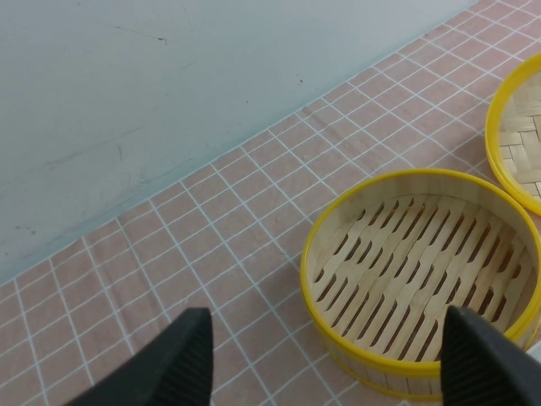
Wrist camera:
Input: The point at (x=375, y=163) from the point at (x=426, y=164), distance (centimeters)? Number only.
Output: 6.3
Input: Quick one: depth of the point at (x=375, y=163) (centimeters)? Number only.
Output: 64.2
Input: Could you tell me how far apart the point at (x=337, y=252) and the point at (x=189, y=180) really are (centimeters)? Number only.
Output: 27.0
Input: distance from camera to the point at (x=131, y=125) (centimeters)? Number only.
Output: 66.3
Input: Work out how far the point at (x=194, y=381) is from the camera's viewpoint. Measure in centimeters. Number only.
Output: 10.6
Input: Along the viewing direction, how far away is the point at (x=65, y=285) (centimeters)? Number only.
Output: 64.9
